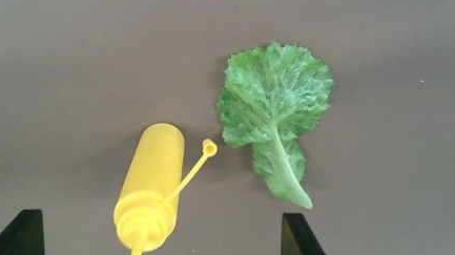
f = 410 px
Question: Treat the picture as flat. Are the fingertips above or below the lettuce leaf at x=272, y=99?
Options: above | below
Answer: below

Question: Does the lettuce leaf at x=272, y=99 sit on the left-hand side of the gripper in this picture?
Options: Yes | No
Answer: No

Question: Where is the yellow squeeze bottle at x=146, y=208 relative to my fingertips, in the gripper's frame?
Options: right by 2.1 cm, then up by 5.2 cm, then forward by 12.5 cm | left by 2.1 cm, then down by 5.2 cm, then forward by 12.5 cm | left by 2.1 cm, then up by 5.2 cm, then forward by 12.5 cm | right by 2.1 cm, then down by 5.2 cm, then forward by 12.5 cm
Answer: left by 2.1 cm, then down by 5.2 cm, then forward by 12.5 cm

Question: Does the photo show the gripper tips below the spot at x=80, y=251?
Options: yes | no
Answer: no

